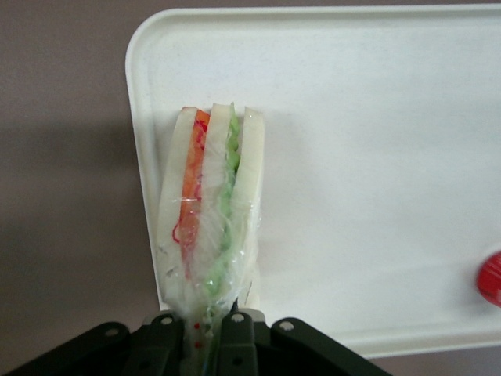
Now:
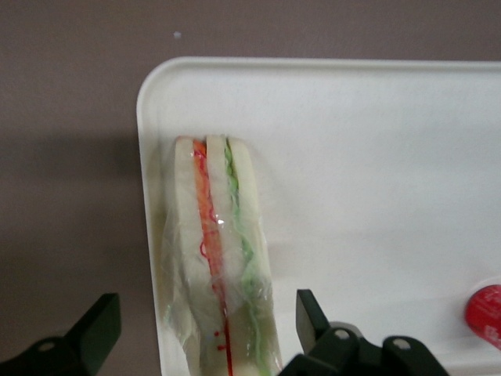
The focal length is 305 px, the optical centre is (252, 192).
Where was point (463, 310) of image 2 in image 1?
[475, 276]
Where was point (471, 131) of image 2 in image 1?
[485, 84]
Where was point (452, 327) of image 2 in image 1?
[463, 293]
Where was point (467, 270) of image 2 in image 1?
[479, 234]
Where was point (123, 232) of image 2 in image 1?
[119, 203]
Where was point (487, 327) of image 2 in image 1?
[499, 291]
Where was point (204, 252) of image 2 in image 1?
moved
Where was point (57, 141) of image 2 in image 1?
[43, 108]
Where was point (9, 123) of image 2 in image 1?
out of view
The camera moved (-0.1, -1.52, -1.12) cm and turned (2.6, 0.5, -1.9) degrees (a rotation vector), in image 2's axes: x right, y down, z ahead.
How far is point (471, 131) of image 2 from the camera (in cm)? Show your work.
In image 1: (485, 84)
Lens distortion: small
Without the rotation = (485, 84) rotated by (-2.6, -0.5, 1.9) degrees = (481, 108)
Disparity in y = 108 - 131 = -23 px
Pixels from centre = 108 - 192 = -84 px
Depth = (focal length * move down - pixels from centre * move ahead) / disparity = (305 * (-1.52) - (-84) * (-1.12)) / (-23) = (-463.6 - 94.08) / (-23) = -557.68 / (-23) = 24.2 cm
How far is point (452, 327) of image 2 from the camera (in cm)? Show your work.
In image 1: (463, 293)
Lens distortion: small
Without the rotation = (463, 293) rotated by (-2.6, -0.5, 1.9) degrees = (459, 315)
Disparity in y = 315 - 327 = -12 px
Pixels from centre = 315 - 192 = 123 px
Depth = (focal length * move down - pixels from centre * move ahead) / disparity = (305 * (-1.52) - 123 * (-1.12)) / (-12) = (-463.6 - (-137.76)) / (-12) = -325.84 / (-12) = 27.2 cm
